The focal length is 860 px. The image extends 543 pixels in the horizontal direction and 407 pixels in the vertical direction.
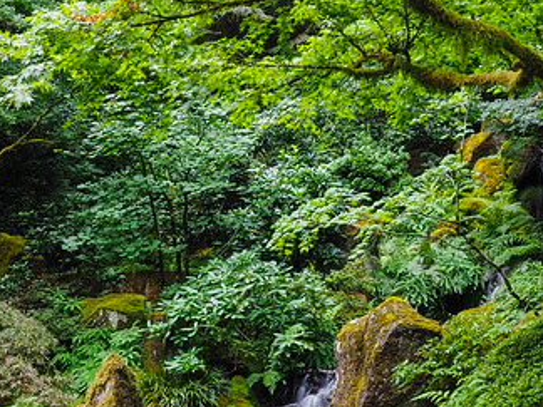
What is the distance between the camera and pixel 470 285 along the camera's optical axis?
13.8 meters

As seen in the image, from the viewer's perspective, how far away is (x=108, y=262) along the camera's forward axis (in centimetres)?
1649

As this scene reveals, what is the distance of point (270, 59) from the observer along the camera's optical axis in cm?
657

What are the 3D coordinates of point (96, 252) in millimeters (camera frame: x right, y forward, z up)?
(-3355, 16371, -935)

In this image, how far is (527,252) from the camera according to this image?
44.2ft

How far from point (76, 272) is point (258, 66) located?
1082cm

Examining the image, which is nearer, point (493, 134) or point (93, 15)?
point (93, 15)

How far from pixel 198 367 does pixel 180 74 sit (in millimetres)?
6829

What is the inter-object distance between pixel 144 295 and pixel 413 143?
22.1 ft

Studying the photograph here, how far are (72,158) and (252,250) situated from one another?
17.9 ft

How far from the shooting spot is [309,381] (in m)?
12.7

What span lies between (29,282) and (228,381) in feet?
15.8

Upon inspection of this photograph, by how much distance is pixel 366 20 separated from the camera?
639 centimetres

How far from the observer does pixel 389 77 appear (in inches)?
270

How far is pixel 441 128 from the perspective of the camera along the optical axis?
54.7 feet

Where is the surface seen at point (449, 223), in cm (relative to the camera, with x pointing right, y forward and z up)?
(210, 1020, -24)

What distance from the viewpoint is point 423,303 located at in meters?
13.6

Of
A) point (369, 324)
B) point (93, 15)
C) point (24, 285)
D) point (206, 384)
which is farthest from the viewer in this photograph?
point (24, 285)

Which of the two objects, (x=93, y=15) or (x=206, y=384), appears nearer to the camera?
(x=93, y=15)

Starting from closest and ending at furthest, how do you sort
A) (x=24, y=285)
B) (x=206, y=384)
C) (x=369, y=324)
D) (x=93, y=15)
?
1. (x=93, y=15)
2. (x=369, y=324)
3. (x=206, y=384)
4. (x=24, y=285)

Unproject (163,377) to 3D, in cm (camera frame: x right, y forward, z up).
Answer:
(-158, 1247, -255)

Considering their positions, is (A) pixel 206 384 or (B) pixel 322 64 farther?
(A) pixel 206 384

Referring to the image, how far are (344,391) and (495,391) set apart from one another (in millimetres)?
3316
